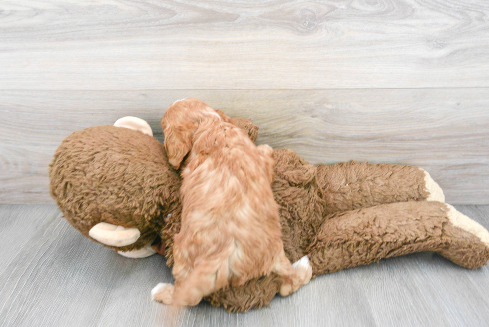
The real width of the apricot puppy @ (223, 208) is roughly 13.2 cm.
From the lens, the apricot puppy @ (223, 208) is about 54.3 cm away.
